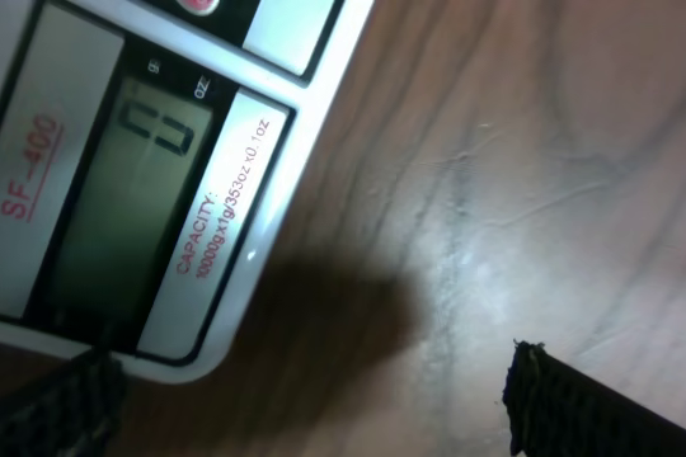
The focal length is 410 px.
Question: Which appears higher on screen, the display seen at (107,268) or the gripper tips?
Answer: the display seen at (107,268)

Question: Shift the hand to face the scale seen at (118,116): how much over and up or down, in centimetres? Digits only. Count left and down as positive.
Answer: (+4.2, -5.5)

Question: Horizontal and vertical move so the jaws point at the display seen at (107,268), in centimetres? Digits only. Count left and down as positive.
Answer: (+4.6, -2.4)

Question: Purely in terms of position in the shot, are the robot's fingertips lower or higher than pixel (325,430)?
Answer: higher

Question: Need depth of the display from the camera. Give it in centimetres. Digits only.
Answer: 9.2

